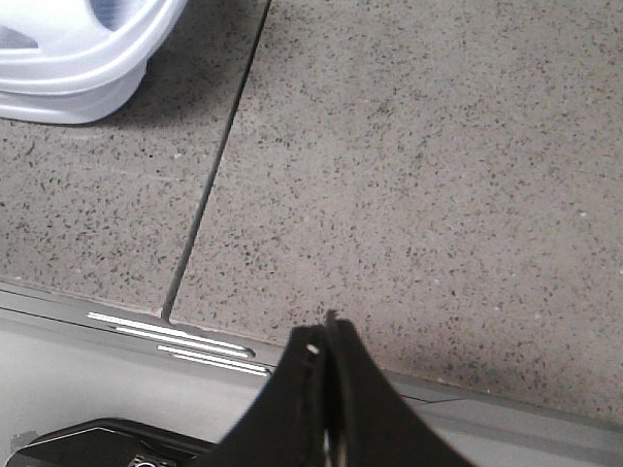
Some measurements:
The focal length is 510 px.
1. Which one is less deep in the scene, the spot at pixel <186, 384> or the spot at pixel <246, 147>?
the spot at pixel <246, 147>
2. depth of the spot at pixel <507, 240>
about 26.7 cm
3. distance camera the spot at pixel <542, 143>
about 28.8 cm
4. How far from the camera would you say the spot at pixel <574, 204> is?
about 27.5 cm
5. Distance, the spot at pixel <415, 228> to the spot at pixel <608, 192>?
about 10.8 cm
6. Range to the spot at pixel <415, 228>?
about 27.0 cm
